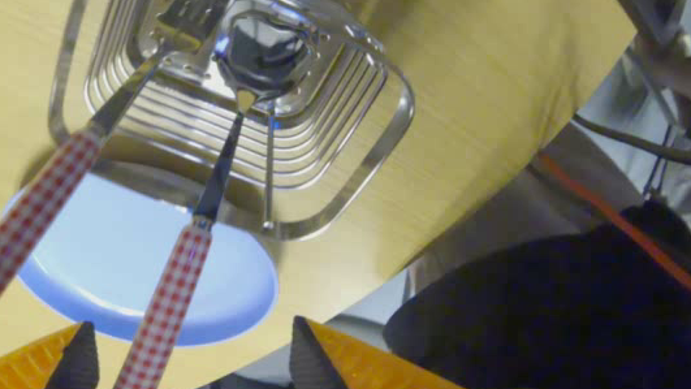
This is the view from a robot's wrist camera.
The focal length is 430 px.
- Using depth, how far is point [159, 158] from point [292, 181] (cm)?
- Taking depth into account, point [159, 158] and point [292, 181] are 8 cm apart.
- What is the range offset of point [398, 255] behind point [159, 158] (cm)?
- How much farther point [398, 255] is than point [159, 158] from the camera: 8 cm.
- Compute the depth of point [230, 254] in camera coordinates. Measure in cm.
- Relative to the camera, point [230, 254] sits at a depth of 27 cm.
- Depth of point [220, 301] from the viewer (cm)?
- The z-distance from the camera to point [220, 301] is 30 cm.
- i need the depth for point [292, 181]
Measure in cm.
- Point [292, 181] sits 25 cm from the camera.
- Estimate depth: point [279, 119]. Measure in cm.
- The distance between the lens and point [279, 119] is 22 cm.
